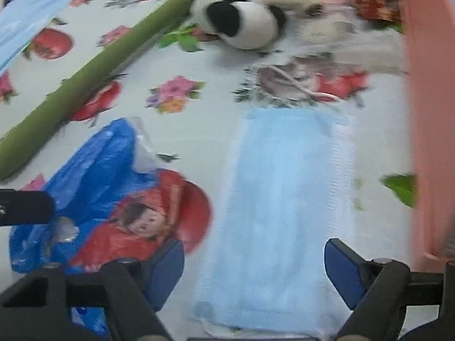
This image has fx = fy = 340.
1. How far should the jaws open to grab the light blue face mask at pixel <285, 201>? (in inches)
3.7
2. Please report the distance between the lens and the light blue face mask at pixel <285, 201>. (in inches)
9.2
